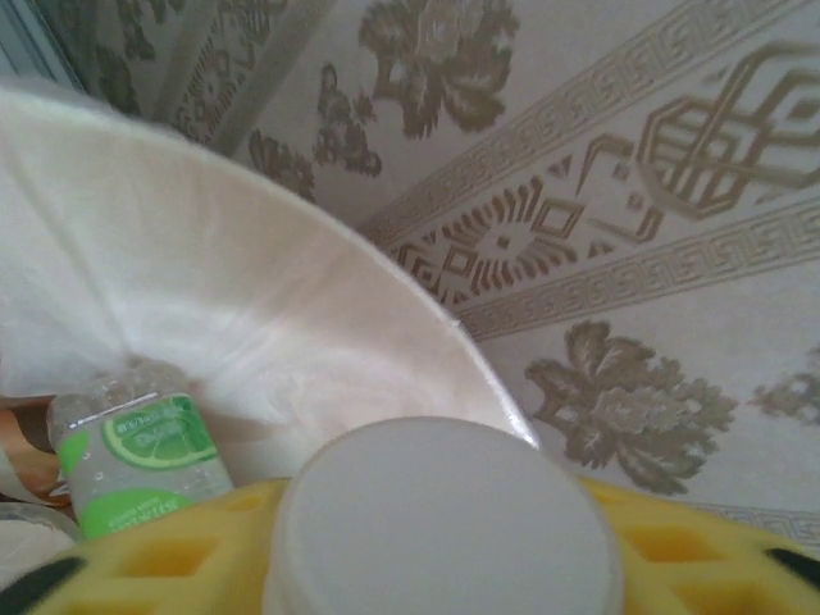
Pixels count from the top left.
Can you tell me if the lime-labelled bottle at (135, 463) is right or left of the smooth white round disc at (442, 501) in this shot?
Left

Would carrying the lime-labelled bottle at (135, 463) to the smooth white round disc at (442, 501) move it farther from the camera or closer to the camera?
Closer

